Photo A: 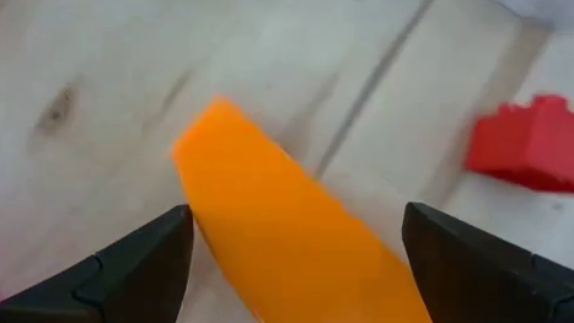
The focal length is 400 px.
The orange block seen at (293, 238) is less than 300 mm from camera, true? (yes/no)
yes
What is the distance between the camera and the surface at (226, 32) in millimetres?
133
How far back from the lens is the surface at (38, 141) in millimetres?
124
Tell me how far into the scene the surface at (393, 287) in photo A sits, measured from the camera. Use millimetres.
112
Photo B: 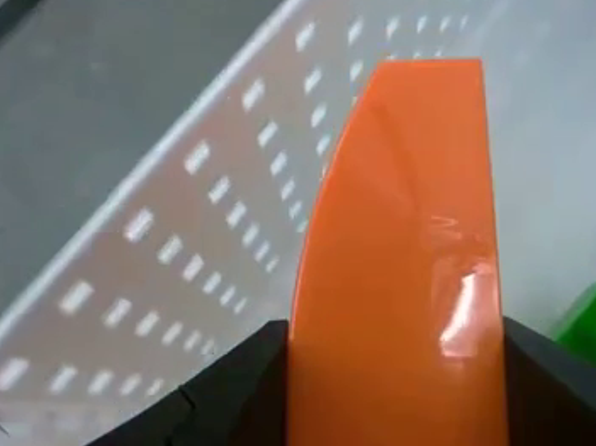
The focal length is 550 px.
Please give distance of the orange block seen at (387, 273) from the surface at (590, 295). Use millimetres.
125
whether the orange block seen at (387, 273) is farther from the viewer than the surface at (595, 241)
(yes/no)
no
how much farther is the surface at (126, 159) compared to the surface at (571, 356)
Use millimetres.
1168
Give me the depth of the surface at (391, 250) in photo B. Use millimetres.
94
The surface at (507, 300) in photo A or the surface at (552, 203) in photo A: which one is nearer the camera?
surface at (507, 300) in photo A
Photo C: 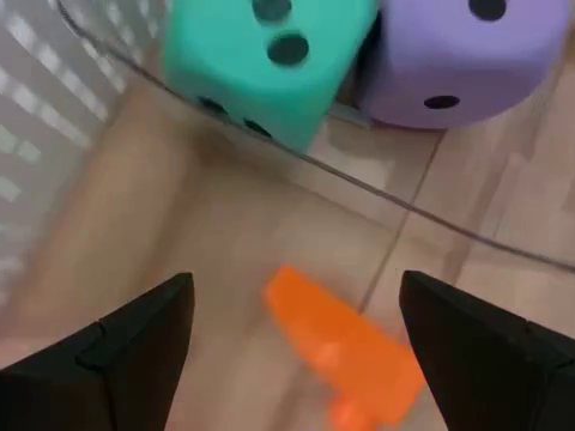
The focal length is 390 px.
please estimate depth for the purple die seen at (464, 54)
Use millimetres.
173
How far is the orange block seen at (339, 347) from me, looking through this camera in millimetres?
198
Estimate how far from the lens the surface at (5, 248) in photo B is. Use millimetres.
1222
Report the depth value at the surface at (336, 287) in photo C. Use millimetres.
231
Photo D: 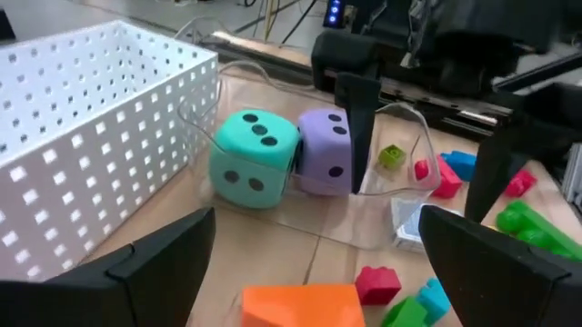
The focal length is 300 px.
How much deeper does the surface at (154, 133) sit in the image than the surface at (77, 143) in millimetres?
78
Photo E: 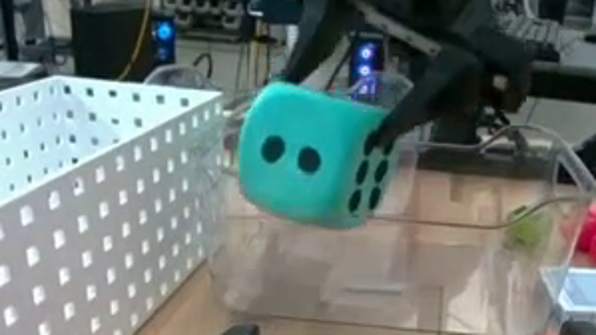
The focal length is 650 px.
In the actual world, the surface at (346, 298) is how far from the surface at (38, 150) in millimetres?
278
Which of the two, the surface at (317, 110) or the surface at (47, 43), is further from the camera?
surface at (47, 43)
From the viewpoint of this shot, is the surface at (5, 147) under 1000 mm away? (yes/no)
yes
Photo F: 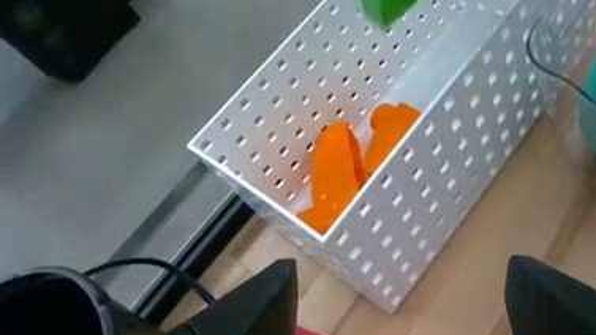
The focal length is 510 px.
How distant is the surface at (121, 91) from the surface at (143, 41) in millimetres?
302
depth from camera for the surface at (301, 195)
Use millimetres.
445
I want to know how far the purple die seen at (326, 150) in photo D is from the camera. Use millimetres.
324
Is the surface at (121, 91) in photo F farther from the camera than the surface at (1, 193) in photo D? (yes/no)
yes
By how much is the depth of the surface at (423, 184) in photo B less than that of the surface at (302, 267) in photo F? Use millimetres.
311
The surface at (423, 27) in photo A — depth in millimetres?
142
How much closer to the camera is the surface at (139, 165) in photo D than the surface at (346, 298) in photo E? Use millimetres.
132
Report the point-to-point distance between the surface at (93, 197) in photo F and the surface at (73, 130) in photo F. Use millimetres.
484
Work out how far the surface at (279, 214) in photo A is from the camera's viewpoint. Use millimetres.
111
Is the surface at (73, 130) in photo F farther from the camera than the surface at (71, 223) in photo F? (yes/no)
yes
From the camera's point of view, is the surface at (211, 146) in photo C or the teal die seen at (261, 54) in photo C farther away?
surface at (211, 146) in photo C
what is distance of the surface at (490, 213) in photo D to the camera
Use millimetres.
411
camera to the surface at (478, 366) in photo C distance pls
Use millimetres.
75
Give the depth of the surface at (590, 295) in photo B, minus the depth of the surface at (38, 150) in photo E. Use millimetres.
-347
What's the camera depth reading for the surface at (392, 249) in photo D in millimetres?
329
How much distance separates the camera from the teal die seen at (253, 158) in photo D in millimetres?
288
